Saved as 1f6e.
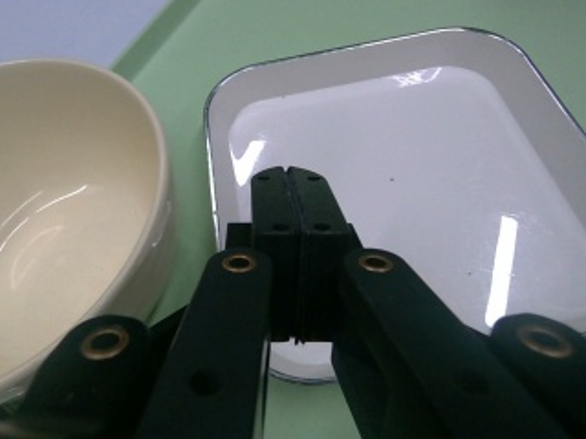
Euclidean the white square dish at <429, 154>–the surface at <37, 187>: 19 cm
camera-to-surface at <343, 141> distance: 20 cm
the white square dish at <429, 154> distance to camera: 19 cm
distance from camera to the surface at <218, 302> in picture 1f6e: 7 cm
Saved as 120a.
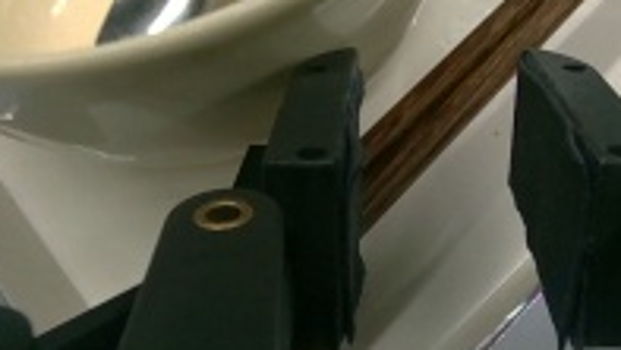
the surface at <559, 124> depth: 9 cm
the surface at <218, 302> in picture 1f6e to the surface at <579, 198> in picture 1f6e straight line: 18 cm
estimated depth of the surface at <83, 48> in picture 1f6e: 25 cm
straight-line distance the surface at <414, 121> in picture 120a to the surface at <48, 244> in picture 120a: 8 cm
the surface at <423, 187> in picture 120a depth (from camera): 14 cm
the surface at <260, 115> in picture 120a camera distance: 11 cm
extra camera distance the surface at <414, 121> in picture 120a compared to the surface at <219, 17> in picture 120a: 4 cm
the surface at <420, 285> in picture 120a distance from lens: 13 cm
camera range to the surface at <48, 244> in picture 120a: 15 cm
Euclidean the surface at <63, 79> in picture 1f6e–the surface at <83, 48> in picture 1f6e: 13 cm
